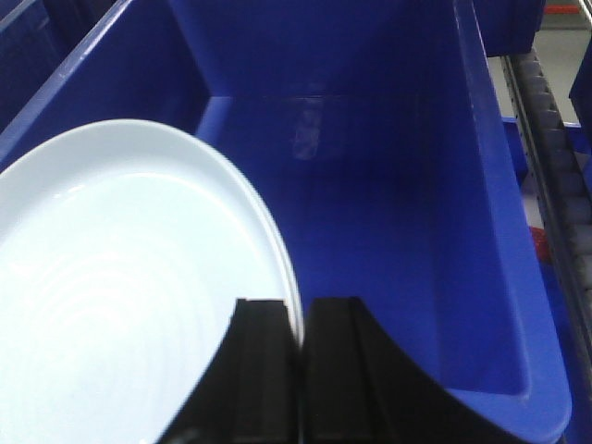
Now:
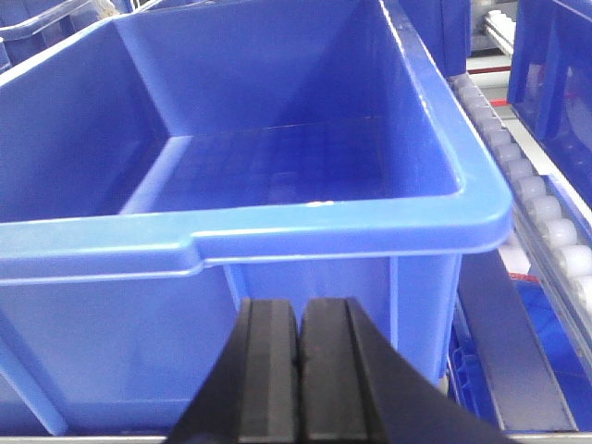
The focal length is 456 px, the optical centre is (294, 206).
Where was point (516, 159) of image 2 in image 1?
[566, 170]
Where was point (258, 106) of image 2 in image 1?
[304, 75]
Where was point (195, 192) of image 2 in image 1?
hidden
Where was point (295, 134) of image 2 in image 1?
[340, 110]
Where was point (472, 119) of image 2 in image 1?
[528, 107]
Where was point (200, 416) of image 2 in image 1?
on the gripper
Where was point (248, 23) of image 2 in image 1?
out of view
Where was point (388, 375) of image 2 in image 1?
on the gripper
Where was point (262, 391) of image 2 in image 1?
on the gripper
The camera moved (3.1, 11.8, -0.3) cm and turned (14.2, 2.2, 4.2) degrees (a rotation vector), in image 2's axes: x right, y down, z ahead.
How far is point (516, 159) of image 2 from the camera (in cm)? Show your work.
Match in image 1: (566, 170)
Lens distortion: small
With the camera's turn undone = (566, 170) rotated by (-14.2, -2.2, -4.2) degrees = (545, 264)
Parallax in y = 264 − 159 = 105 px
Pixels from centre = 264 − 206 = 58 px
Depth = (focal length × move down − pixels from centre × move ahead) / parallax = (456 × 11.8 − 58 × (-0.3)) / 105 = (5380.8 − (-17.4)) / 105 = 5398.2 / 105 = 51.4 cm
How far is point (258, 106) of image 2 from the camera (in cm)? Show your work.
Match in image 1: (304, 75)
Lens distortion: small
With the camera's turn undone = (304, 75) rotated by (-14.2, -2.2, -4.2) degrees = (281, 192)
Parallax in y = 192 − 106 = 86 px
Pixels from centre = 192 − 206 = -14 px
Depth = (focal length × move down − pixels from centre × move ahead) / parallax = (456 × 11.8 − (-14) × (-0.3)) / 86 = (5380.8 − 4.2) / 86 = 5376.6 / 86 = 62.5 cm
